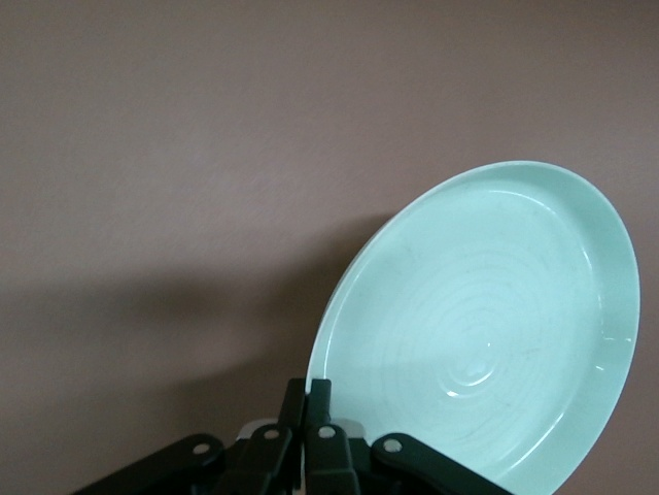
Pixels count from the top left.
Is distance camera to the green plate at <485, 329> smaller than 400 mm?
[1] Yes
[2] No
[1]
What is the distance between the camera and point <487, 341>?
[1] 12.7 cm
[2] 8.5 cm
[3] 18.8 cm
[3]
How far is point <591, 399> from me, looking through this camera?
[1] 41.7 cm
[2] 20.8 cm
[2]
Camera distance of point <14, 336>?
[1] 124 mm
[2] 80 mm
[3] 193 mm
[3]
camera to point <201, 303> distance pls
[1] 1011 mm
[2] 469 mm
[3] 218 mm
[3]
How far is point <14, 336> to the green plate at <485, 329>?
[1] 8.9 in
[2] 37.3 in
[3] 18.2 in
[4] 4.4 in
[1]
